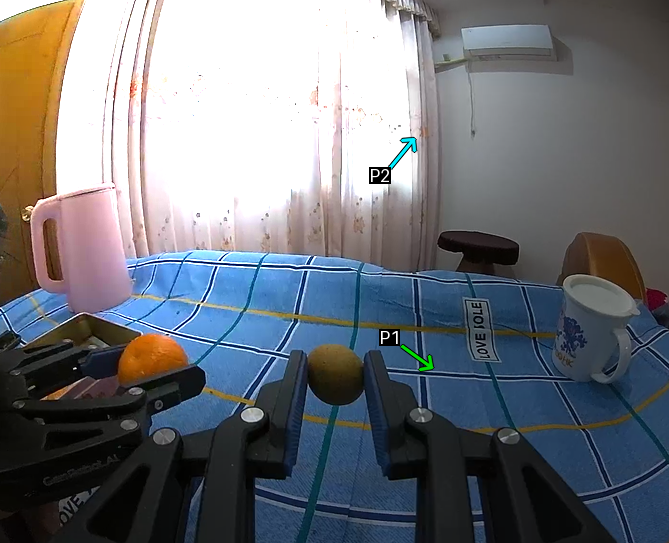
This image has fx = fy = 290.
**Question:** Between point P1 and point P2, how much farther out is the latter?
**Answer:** Roughly 171.1 centimeters.

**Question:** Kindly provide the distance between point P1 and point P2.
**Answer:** Roughly 208.8 centimeters.

